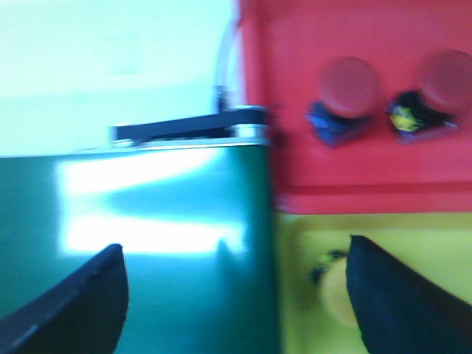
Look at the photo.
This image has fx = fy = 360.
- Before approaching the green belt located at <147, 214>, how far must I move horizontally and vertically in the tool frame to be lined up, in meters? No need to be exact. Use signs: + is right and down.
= -0.06, 0.04
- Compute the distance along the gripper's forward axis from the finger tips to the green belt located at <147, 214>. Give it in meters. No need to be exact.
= 0.11
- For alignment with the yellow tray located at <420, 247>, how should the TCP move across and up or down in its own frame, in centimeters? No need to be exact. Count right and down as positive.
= 14, 8
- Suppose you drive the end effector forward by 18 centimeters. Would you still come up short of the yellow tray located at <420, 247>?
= No.
